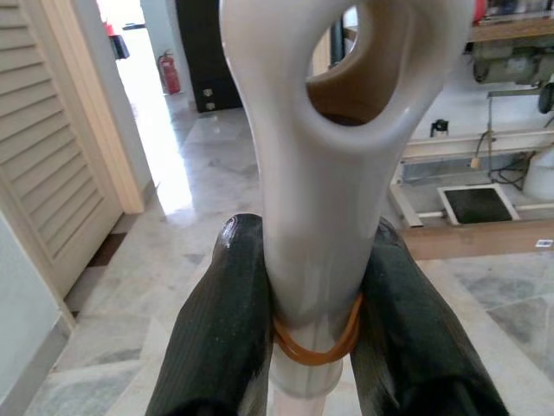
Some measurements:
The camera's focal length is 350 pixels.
Point (280, 402) sits 4.3 inches from the camera.
Between point (37, 399) and point (339, 240), the distance is 47.6 inches.
A string stretched from point (421, 281) to point (15, 319) would measure 45.1 inches.
